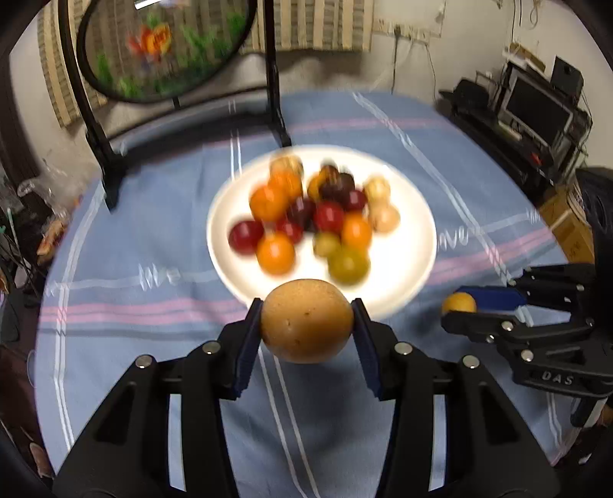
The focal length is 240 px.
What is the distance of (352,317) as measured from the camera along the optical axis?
10.8 centimetres

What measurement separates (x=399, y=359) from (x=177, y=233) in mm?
287

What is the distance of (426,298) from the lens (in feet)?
0.727

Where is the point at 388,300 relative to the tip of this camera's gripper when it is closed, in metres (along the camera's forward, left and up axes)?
(0.072, -0.076, -0.018)

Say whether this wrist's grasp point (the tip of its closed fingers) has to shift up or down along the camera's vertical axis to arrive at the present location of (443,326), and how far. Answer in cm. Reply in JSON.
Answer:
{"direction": "down", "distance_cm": 2.3}

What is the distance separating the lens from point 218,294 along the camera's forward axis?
229 mm

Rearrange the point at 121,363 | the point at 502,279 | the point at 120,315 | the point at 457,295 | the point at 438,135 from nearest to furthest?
the point at 457,295 → the point at 121,363 → the point at 120,315 → the point at 502,279 → the point at 438,135

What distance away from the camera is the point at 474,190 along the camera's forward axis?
1.028ft

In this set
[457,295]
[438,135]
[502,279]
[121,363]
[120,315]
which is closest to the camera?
[457,295]

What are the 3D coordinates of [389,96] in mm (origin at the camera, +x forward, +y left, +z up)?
(518, -224, 394)

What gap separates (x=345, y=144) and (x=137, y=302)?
391 mm

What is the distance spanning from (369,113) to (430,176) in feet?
0.711

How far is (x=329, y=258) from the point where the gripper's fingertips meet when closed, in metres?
0.088

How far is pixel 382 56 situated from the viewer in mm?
806

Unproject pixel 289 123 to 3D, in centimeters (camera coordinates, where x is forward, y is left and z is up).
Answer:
(43.1, 3.4, 24.2)

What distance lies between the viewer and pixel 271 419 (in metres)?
0.159

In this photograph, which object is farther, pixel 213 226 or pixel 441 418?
pixel 213 226

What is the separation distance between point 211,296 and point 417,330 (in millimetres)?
212

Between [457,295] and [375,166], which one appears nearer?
[457,295]

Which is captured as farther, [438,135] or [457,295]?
[438,135]

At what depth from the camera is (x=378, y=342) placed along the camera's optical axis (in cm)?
8.4

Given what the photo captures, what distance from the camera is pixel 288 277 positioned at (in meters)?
0.235

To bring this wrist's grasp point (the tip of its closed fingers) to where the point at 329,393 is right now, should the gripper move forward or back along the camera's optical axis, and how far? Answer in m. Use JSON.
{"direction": "forward", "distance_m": 0.044}

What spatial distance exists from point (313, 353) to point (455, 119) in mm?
1323

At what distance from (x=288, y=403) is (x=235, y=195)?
0.238 meters

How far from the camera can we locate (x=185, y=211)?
29.3cm

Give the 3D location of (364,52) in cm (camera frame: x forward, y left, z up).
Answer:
(78.4, -26.7, 86.6)
